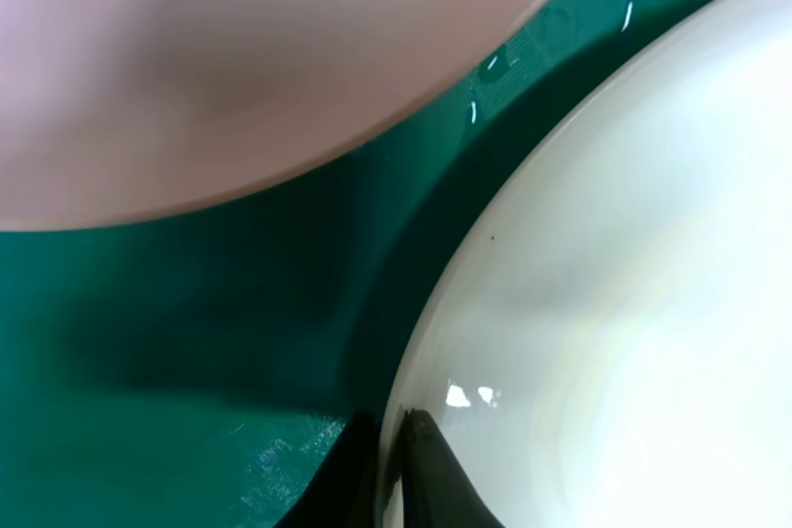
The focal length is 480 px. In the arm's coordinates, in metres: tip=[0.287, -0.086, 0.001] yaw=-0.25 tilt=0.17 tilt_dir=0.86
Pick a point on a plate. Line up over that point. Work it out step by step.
Plate: at (628, 368)
Spot straight below the gripper: (385, 429)
Gap right in the picture ≈ 0.052 m
Gap up in the picture ≈ 0.010 m
Picture right, in the arm's axes = (cos(yaw), sin(yaw)) = (cos(-0.25), sin(-0.25)) = (0.969, -0.247)
Picture up, in the arm's axes = (-sin(yaw), cos(yaw)) = (0.247, 0.969)
Move = gap right × picture right + gap up × picture up = 0.052 × (0.969, -0.247) + 0.010 × (0.247, 0.969) = (0.053, -0.003) m
New position = tip + move = (0.287, -0.086) + (0.053, -0.003) = (0.340, -0.089) m
Length of the move = √(0.053² + (-0.003)²) = 0.053 m
Lined up already (within 0.02 m)? 0.053 ≥ 0.02, so no
